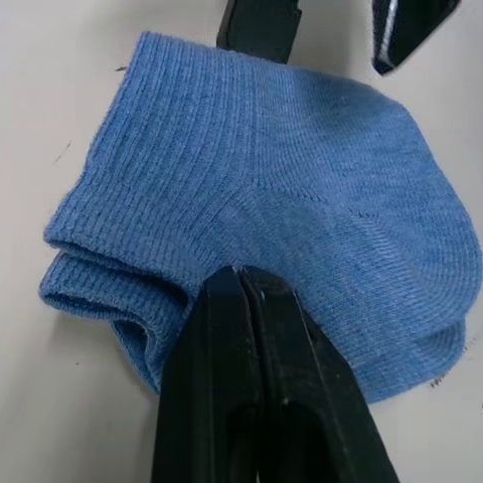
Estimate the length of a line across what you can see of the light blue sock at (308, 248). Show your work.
Physical span ≈ 10.0 cm
Opposite edges: (70, 191), (478, 289)
Apparent span = √((478 − 70)² + (289 − 191)²) = 420 px
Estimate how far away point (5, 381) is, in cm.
8.9
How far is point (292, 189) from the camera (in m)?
0.11
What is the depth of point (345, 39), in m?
0.16
